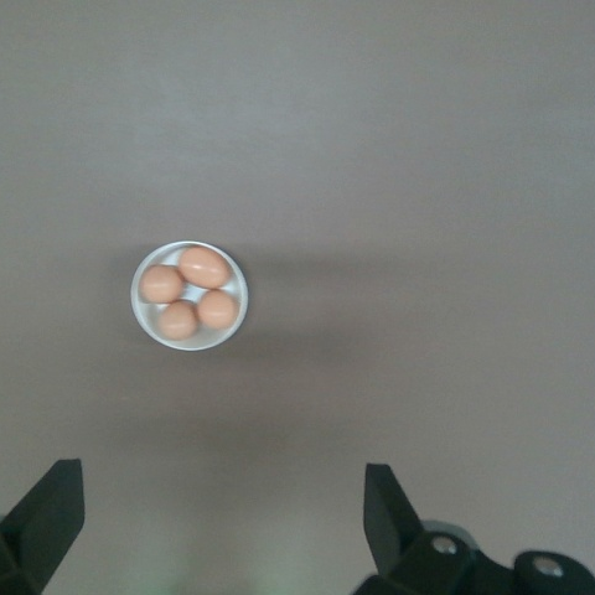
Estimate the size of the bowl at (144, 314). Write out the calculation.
Physical size ≈ 12.5 cm
Opposite edges: (130, 296), (248, 296)
Size in the image = 248 - 130 = 118 px
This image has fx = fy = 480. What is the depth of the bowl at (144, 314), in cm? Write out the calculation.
Distance = focal length × physical size / size in the image = 480 × 12.5 / 118 = 50.8 cm
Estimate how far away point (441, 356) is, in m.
0.58
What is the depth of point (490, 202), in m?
0.54
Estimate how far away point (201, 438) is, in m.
0.60
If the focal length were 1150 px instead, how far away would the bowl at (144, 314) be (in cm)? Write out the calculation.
Distance = focal length × physical size / size in the image = 1150 × 12.5 / 118 = 121.8 cm
